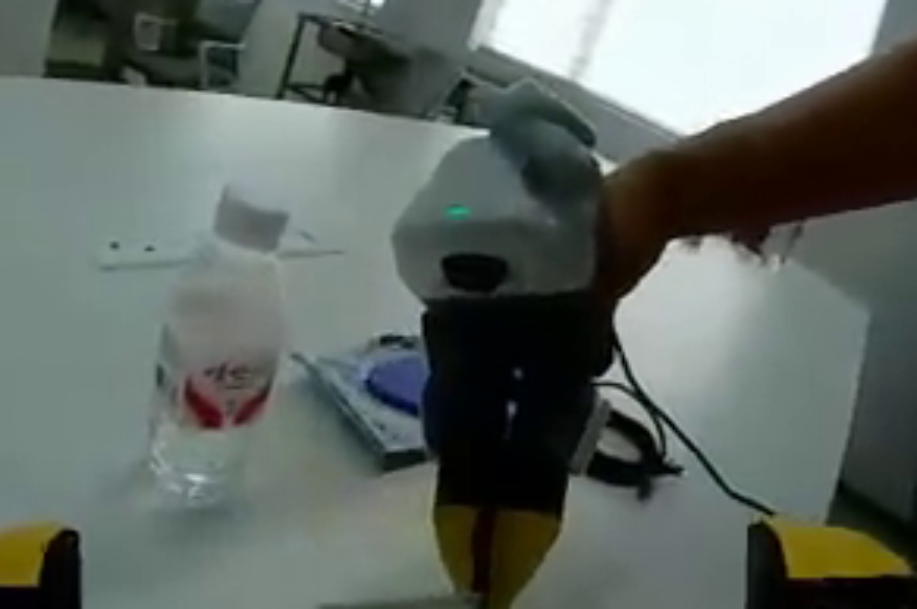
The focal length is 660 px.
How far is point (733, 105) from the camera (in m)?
2.398
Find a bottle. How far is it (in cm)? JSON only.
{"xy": [224, 321], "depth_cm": 28.9}
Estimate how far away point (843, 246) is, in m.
2.121
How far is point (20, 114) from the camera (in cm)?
77.0
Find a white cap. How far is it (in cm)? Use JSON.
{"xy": [246, 221], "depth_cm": 28.1}
